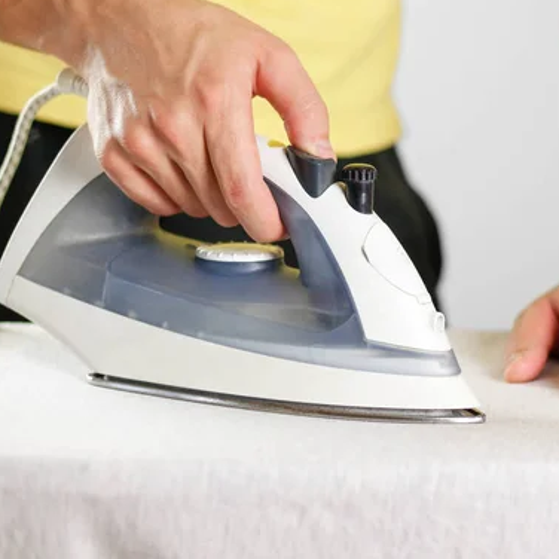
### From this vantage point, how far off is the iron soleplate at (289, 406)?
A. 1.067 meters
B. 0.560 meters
A.

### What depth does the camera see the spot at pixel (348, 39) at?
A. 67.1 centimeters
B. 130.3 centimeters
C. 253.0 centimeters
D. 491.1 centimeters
B.

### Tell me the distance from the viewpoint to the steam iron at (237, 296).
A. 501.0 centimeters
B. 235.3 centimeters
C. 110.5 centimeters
C.

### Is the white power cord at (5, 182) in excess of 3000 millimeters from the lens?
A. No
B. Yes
A.

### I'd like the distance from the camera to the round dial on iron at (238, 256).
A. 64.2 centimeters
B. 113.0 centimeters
B.

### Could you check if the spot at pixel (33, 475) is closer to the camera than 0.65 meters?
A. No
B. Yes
A.

